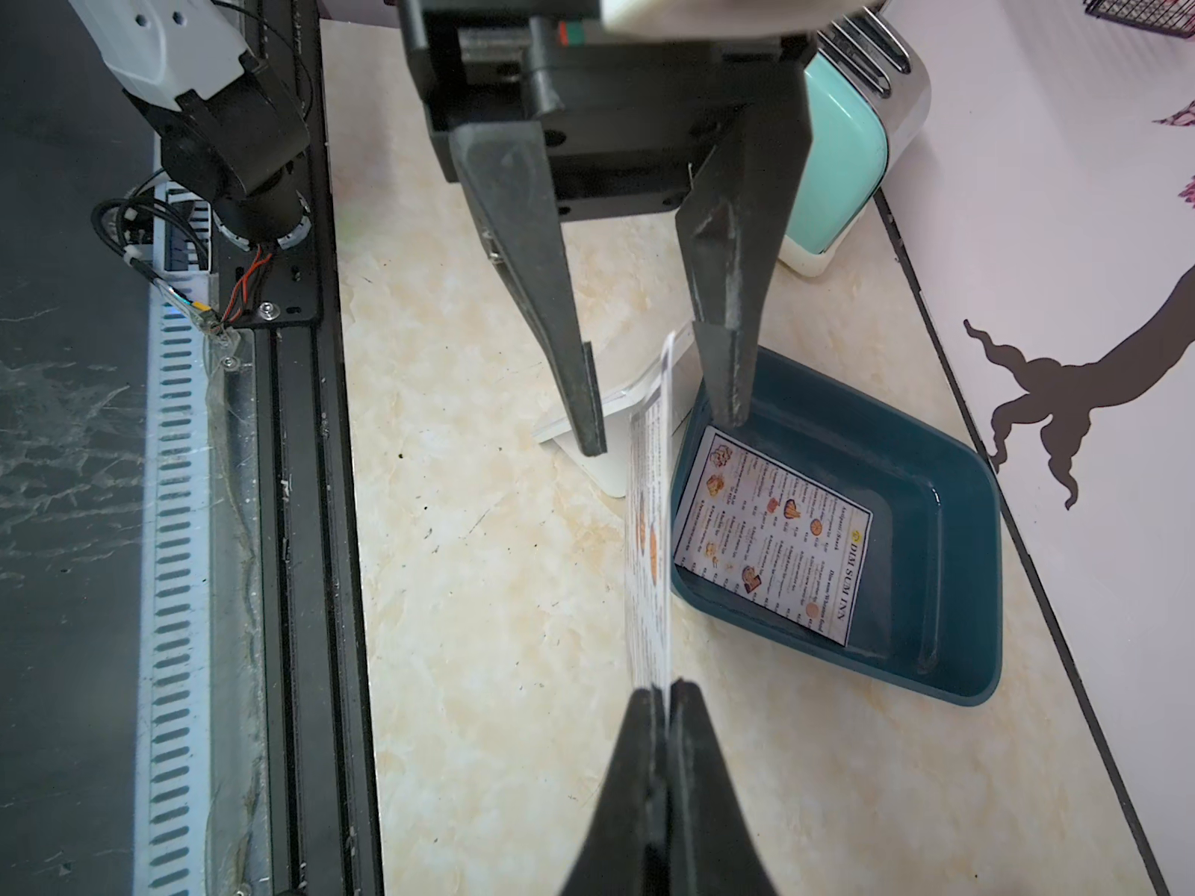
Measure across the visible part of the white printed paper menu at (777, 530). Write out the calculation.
Physical span ≈ 13.9 cm
Endpoints: (745, 596), (805, 477)
Span in the image = sqrt((805 - 745)^2 + (596 - 477)^2) = 133 px
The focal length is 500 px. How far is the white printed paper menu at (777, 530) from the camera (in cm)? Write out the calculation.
Distance = focal length * physical span / span in the image = 500 * 13.9 / 133 = 52.3 cm
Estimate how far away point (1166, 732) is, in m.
0.56
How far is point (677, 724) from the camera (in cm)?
8.0
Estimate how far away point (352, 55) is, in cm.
54.8
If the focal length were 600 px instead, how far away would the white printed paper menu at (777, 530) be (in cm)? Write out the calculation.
Distance = focal length * physical span / span in the image = 600 * 13.9 / 133 = 62.7 cm
